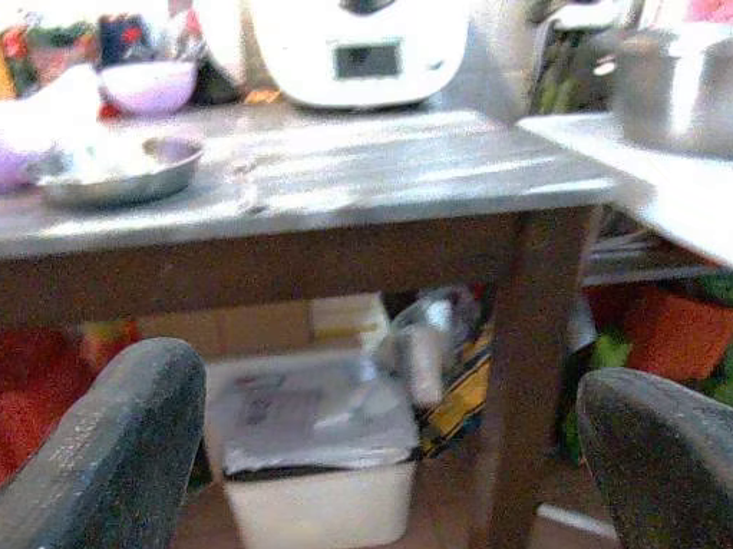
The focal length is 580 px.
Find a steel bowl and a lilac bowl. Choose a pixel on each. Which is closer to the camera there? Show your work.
Steel bowl: pixel (703, 89), depth ≈ 53.0 cm
Lilac bowl: pixel (142, 86), depth ≈ 83.9 cm
Comparison: 53.0 < 83.9
Closer: steel bowl
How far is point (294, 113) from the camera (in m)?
0.840
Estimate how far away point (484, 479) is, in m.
0.736
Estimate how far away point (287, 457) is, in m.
0.903
